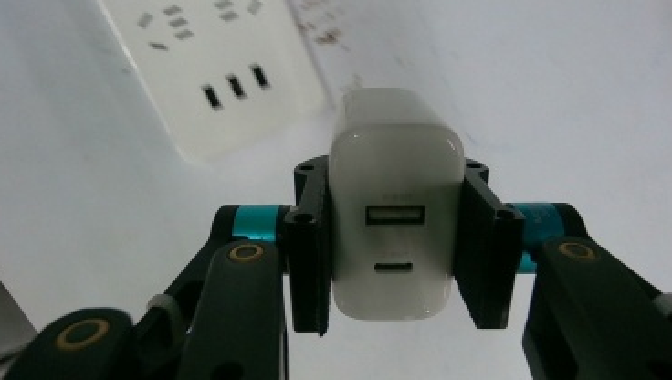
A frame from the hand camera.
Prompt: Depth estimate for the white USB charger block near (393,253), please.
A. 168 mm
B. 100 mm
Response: B. 100 mm

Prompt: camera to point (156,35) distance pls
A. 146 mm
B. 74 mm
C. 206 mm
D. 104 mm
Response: C. 206 mm

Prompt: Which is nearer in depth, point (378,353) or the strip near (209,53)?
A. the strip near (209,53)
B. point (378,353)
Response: A. the strip near (209,53)

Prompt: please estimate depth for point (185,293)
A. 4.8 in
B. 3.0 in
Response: B. 3.0 in

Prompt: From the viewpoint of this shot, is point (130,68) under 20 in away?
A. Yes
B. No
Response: A. Yes

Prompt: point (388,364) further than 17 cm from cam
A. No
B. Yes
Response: B. Yes

